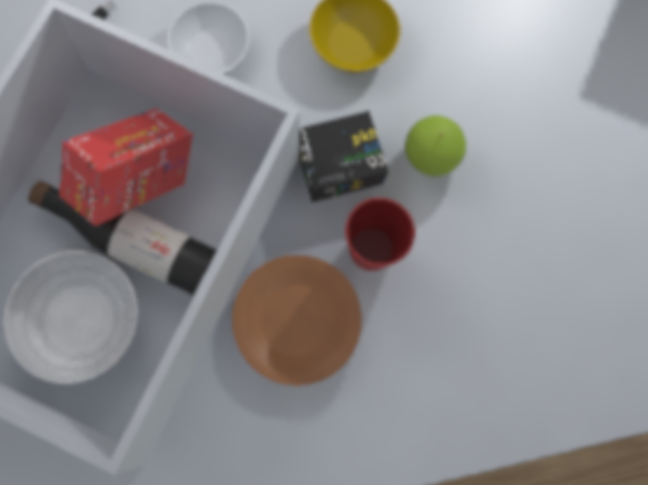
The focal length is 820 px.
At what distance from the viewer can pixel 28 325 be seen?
94.2 centimetres

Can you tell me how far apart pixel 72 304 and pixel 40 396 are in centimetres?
10.8

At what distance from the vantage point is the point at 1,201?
3.151ft

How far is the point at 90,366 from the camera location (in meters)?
0.932

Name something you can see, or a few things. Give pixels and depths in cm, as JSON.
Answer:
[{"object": "box", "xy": [341, 157], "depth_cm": 96.1}, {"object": "plate", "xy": [297, 320], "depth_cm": 97.2}, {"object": "bottle", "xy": [134, 240], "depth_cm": 92.4}, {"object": "cup", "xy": [380, 233], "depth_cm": 99.9}]

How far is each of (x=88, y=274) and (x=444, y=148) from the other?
443mm

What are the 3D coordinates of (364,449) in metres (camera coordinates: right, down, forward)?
(0.045, 0.233, 0.950)

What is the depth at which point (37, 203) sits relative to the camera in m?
0.949

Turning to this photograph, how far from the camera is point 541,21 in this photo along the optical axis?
1.072 m

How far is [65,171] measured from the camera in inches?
34.94

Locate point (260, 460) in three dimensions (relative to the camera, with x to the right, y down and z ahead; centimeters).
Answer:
(-7.2, 24.4, 94.2)

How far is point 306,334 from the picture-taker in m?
0.969

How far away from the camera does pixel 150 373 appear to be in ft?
3.127
